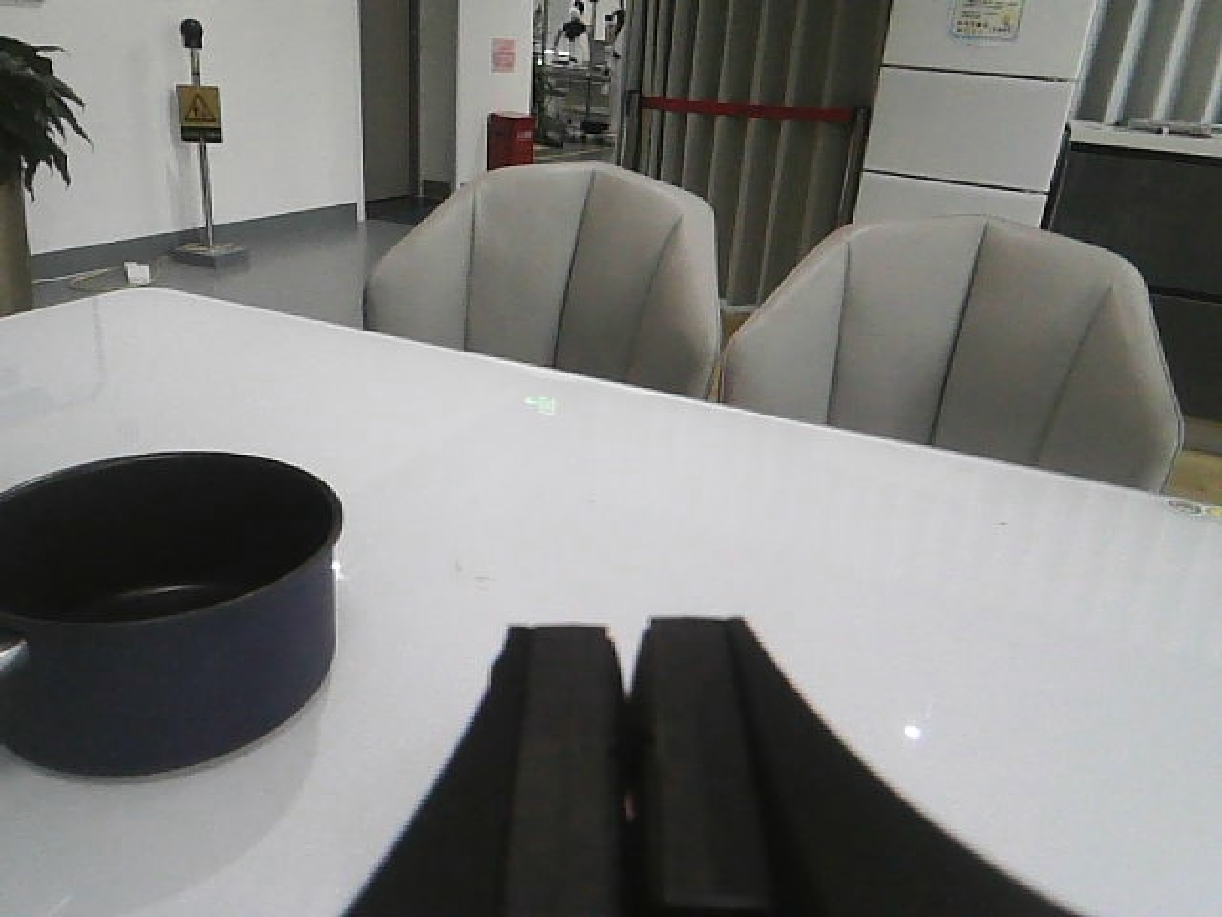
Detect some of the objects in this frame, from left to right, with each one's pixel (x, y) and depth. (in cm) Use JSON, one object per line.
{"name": "dark blue pot", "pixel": [161, 612], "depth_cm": 52.0}
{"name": "beige chair", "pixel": [598, 270], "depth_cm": 126.7}
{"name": "beige chair", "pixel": [982, 337], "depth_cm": 111.5}

